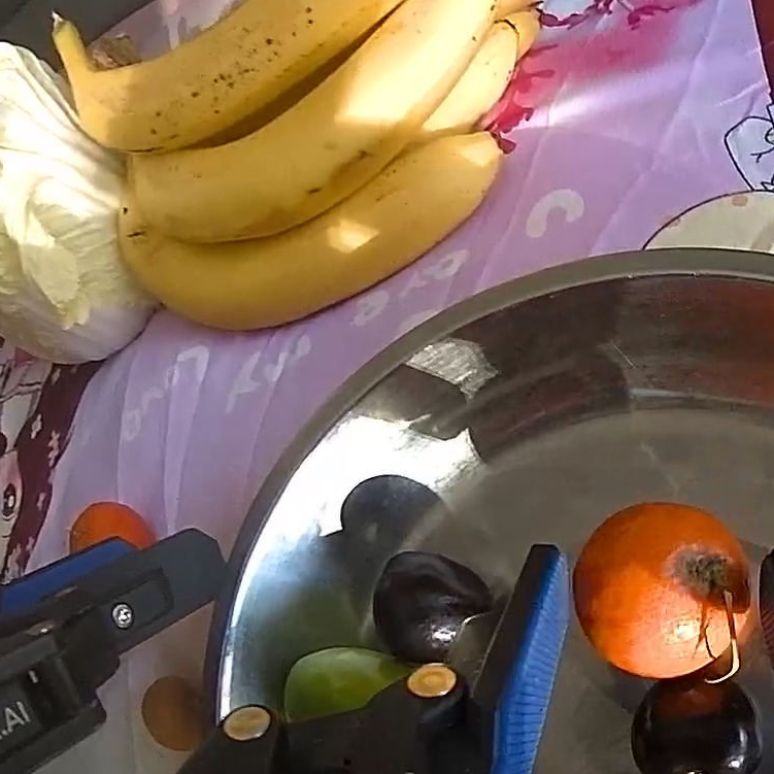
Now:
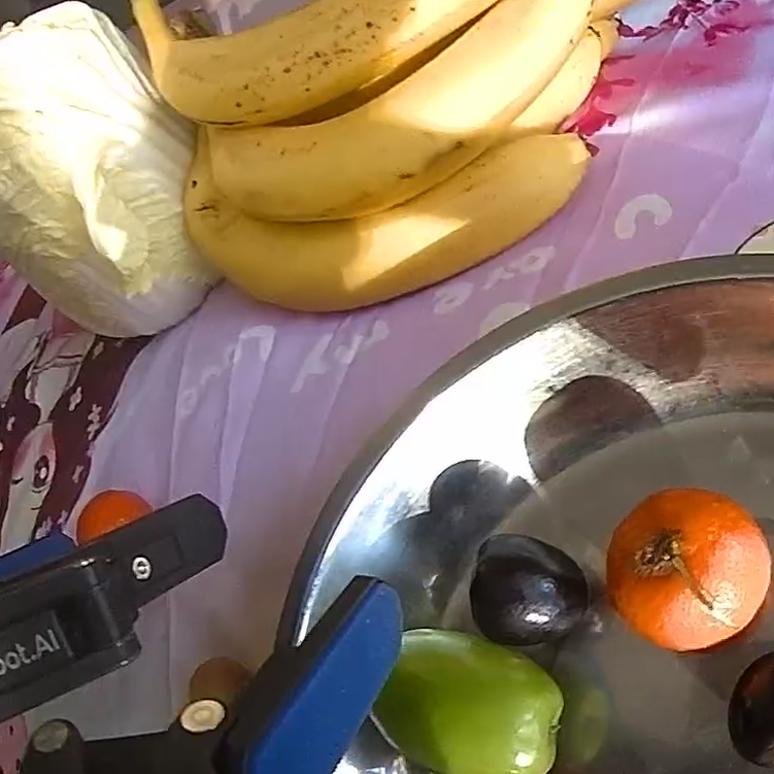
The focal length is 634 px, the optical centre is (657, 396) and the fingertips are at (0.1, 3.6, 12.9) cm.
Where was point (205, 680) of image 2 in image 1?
[155, 700]
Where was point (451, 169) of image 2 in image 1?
[361, 179]
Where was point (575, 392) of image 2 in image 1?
[477, 402]
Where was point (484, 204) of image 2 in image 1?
[397, 212]
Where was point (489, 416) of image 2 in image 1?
[395, 431]
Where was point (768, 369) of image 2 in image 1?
[674, 369]
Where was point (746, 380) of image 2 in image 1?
[652, 382]
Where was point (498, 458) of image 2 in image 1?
[408, 472]
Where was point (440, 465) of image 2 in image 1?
[350, 483]
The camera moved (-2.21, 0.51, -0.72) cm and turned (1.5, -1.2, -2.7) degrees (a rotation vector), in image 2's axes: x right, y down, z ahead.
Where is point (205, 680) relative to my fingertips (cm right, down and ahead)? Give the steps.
Match in image 1: (155, 700)
Lens distortion: too large to triangulate
Depth by eye ≈ 14.6 cm
Right of the camera ≈ -14.2 cm
Down from the camera ≈ 8.9 cm
Offset = (right, down, depth) − fingertips = (-14.2, 8.9, 14.6) − (0.1, 3.6, 12.9) = (-14.3, 5.3, 1.7) cm
Between the fingers? no
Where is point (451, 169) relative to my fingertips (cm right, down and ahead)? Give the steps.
Match in image 1: (361, 179)
Lens distortion: too large to triangulate
Depth by eye ≈ 20.0 cm
Right of the camera ≈ -7.1 cm
Down from the camera ≈ -7.8 cm
Offset = (right, down, depth) − fingertips = (-7.1, -7.8, 20.0) − (0.1, 3.6, 12.9) = (-7.2, -11.4, 7.1) cm
Between the fingers? no
